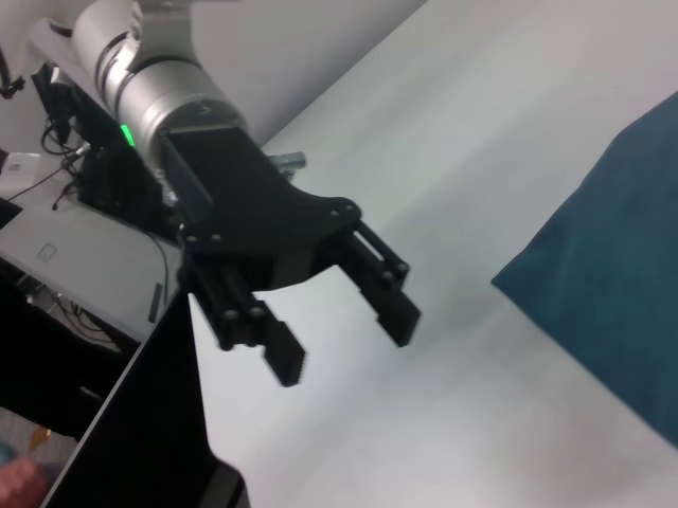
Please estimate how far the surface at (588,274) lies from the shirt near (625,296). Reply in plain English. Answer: The surface at (588,274) and the shirt near (625,296) are 2.2 cm apart.
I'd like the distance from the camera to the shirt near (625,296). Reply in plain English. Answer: From the viewpoint of this photo, the shirt near (625,296) is 30.3 cm away.
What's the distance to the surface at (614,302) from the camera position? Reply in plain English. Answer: The surface at (614,302) sits 30.5 cm from the camera.
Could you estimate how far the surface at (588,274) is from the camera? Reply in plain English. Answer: The surface at (588,274) appears at a camera distance of 32.0 cm.
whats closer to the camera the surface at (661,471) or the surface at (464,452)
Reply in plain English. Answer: For the surface at (661,471) versus the surface at (464,452), closer to the camera is the surface at (661,471).
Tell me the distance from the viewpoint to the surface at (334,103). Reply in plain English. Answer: The surface at (334,103) has a depth from the camera of 71.5 cm.
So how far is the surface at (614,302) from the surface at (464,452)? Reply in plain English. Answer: In the real scene, the surface at (614,302) and the surface at (464,452) are separated by 10.3 cm, point to point.
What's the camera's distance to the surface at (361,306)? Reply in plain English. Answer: From where the picture was taken, the surface at (361,306) is about 44.8 cm away.
